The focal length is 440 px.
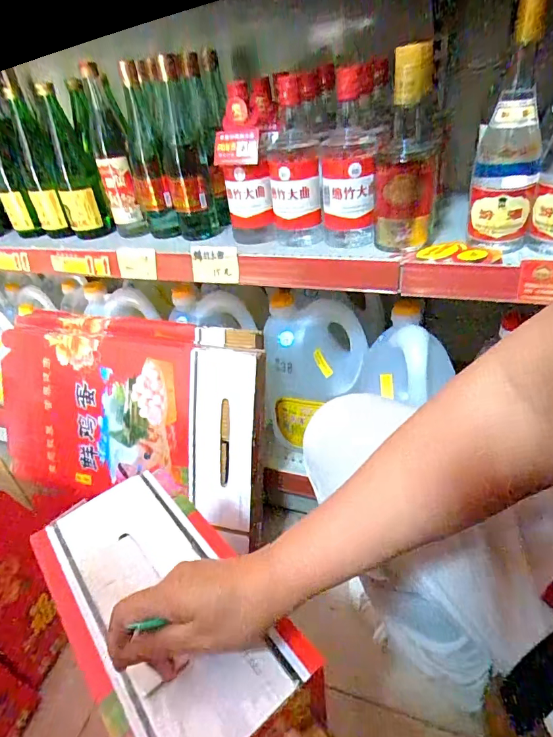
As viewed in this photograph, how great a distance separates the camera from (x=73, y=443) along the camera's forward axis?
788mm

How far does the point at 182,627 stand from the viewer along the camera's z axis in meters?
0.30

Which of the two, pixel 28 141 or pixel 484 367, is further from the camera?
pixel 28 141

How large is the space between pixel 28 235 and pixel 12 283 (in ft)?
0.76

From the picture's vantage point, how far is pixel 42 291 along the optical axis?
106.7 cm

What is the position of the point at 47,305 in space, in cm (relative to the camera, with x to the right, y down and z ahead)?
(-56.2, -15.4, 108.4)

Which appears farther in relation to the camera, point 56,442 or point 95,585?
point 56,442

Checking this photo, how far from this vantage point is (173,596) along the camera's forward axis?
0.31 meters

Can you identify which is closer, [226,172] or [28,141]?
[226,172]

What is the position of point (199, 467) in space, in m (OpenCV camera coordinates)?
(-0.124, 0.160, 0.712)

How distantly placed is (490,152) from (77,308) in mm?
883

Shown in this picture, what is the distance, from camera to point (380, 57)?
58.1 cm

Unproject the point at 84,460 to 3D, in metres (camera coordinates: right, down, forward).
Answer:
(-0.342, 0.165, 0.786)

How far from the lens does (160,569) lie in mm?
409

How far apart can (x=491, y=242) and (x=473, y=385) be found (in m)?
0.38

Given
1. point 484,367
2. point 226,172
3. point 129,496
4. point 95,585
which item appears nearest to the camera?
point 484,367

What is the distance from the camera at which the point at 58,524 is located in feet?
1.52

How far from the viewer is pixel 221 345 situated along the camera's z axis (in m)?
0.71

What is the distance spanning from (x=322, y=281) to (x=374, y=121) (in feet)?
1.06

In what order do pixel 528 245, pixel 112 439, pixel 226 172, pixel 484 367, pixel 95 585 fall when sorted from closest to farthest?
pixel 484 367
pixel 95 585
pixel 528 245
pixel 226 172
pixel 112 439

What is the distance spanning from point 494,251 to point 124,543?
561 millimetres

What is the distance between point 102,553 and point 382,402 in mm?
331

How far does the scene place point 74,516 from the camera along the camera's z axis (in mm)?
471
